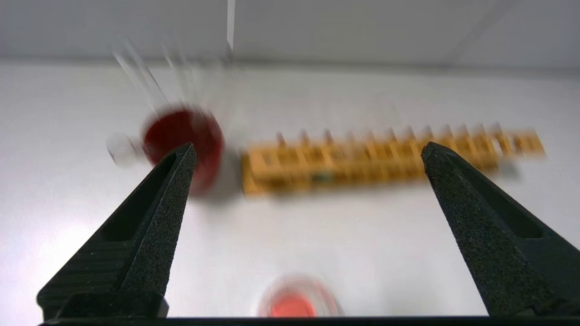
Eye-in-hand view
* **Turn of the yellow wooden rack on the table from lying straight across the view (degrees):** 6
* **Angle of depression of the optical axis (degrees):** 64
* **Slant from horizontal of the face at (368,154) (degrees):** 5
